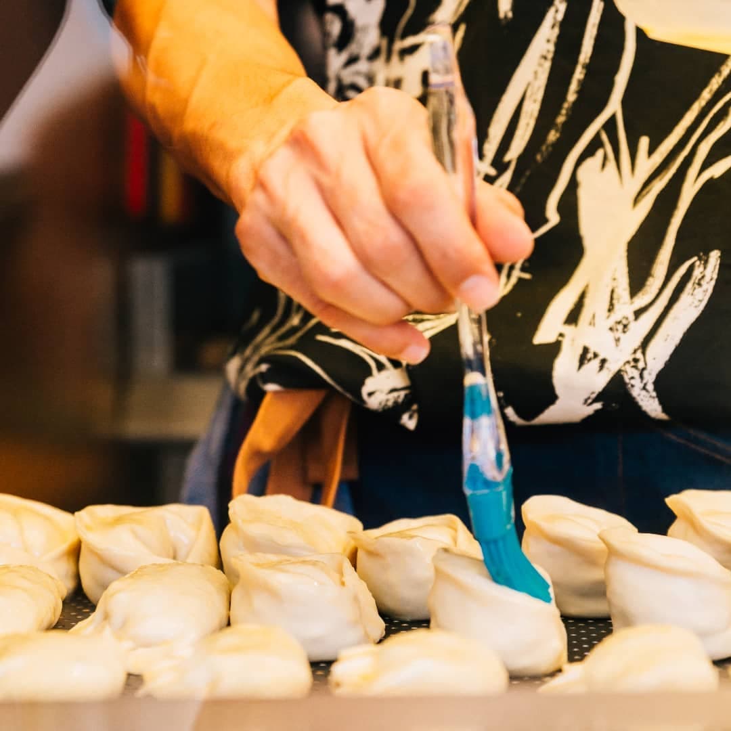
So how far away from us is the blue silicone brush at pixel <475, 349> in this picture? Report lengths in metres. 0.505 meters
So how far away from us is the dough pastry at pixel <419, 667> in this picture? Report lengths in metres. 0.493 meters
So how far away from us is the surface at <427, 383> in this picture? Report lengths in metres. 0.716 meters
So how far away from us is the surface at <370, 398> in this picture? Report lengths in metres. 0.726 meters
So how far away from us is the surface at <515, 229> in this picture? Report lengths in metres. 0.499 meters
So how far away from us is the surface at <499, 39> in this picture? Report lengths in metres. 0.735 meters
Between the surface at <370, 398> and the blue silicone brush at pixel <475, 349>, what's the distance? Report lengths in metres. 0.225 meters
